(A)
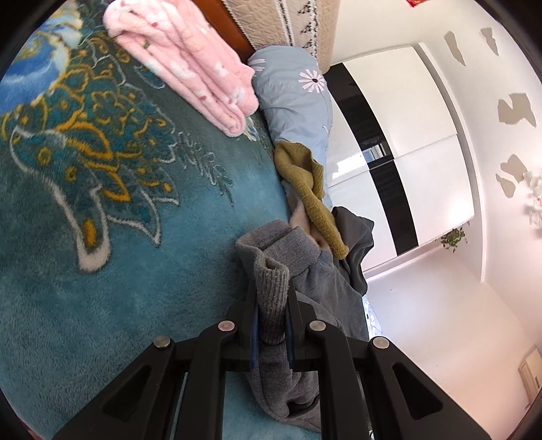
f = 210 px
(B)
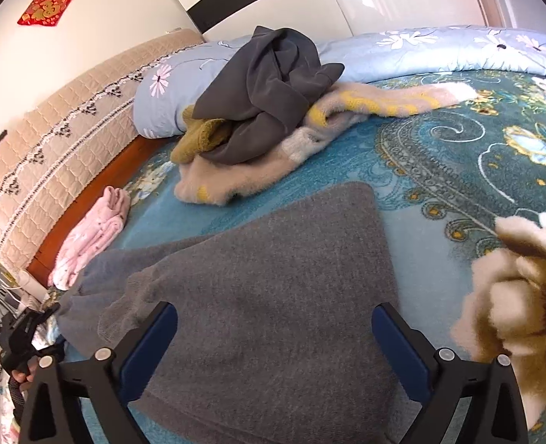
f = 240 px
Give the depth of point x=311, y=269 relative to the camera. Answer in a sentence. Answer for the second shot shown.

The estimated depth of point x=311, y=269 from the camera is 145 mm.

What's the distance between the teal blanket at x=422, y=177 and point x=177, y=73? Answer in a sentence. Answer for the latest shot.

Measured point to point, the teal blanket at x=422, y=177 and point x=177, y=73 are 924 mm apart.

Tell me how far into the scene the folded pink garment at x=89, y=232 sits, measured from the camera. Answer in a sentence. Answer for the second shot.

Relative to the camera, the folded pink garment at x=89, y=232 sits at a depth of 469 mm.

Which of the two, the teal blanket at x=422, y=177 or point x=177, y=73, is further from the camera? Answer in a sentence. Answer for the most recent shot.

Out of the teal blanket at x=422, y=177 and point x=177, y=73, the one further from the camera is point x=177, y=73.

